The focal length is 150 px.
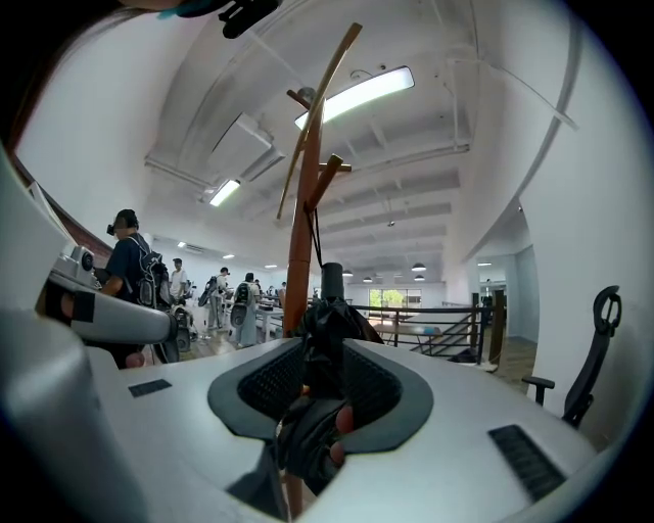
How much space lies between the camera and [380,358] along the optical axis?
2.94 inches

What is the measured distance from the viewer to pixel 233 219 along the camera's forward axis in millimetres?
4133

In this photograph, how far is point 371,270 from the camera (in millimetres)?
5454

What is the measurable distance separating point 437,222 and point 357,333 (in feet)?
15.847

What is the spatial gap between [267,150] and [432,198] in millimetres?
3573

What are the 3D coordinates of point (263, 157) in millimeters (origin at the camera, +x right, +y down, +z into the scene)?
(-795, -1354, 1717)

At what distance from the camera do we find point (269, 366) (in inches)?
2.81

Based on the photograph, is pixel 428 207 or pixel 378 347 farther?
pixel 428 207

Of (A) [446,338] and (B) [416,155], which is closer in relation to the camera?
(B) [416,155]

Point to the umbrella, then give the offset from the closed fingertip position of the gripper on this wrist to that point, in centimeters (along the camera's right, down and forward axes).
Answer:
(324,306), offset (0.7, -0.1, 6.4)

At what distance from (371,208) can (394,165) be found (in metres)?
1.570

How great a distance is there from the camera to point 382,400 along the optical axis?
62 mm

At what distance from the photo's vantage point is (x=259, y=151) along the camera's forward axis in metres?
1.604

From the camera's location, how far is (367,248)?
5.428 metres

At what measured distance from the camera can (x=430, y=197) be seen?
9.932 ft

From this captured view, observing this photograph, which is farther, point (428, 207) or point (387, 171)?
point (428, 207)

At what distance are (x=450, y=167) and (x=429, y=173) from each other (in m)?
0.423

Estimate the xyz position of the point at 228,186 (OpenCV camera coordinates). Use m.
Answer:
(-1.642, -1.289, 2.250)
